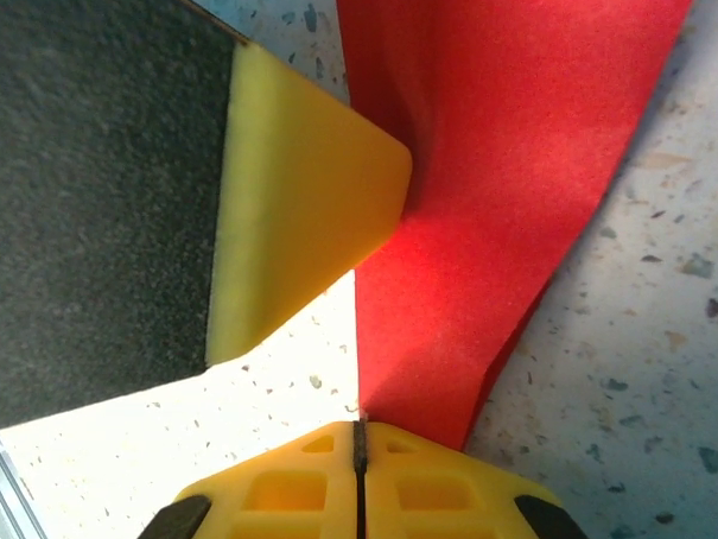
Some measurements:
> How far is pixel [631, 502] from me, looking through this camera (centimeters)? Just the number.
6.9
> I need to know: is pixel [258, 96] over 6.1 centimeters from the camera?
No
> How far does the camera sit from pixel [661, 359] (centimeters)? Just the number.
6.4
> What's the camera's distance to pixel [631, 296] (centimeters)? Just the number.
6.5
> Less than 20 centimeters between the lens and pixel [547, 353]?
Yes
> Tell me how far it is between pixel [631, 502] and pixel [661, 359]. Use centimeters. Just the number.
2.3
